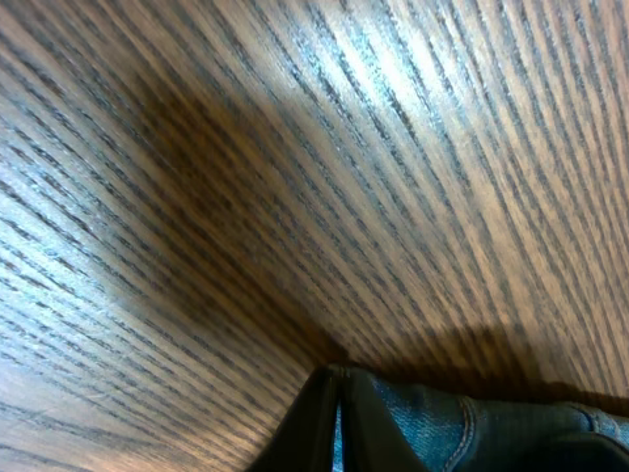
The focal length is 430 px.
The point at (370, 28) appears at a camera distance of 63 millimetres.
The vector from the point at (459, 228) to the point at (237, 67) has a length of 52 millimetres.
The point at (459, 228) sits 85 millimetres from the camera.
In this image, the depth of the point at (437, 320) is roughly 98 millimetres.
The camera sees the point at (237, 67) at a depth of 63 millimetres.
